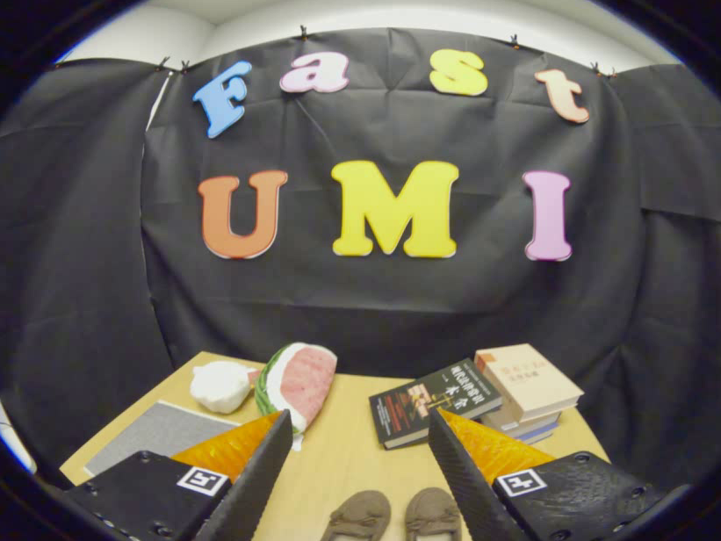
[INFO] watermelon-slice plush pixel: (296, 383)
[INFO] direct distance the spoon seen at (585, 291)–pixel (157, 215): Not in this picture.
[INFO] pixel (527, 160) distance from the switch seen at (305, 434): Not in this picture.
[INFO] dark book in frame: Yes.
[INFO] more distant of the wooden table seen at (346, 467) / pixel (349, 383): Pixel (349, 383).
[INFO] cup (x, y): Cup not found.
